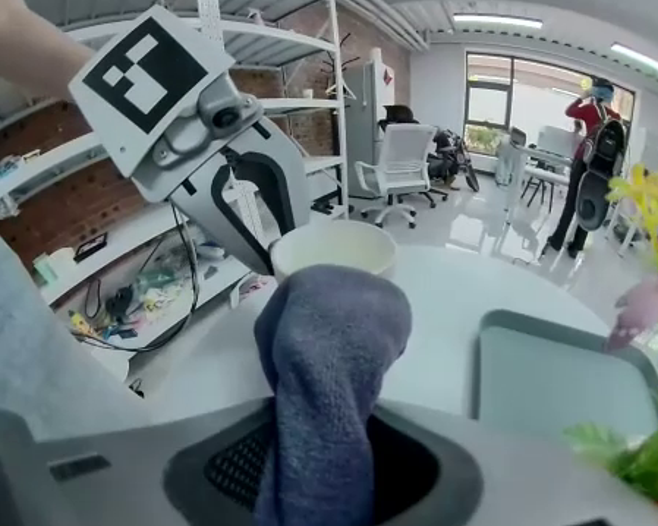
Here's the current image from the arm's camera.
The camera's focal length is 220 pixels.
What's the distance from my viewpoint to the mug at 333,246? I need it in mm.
About 156 mm.
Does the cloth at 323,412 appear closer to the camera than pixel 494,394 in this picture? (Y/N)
Y
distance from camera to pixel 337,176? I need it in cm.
It's about 211 cm away.
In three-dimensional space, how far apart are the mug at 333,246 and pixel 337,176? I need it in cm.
Straight line: 212 cm.
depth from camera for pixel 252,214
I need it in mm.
The camera is 1162 mm from pixel 252,214.
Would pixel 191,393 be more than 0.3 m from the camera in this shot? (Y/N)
N
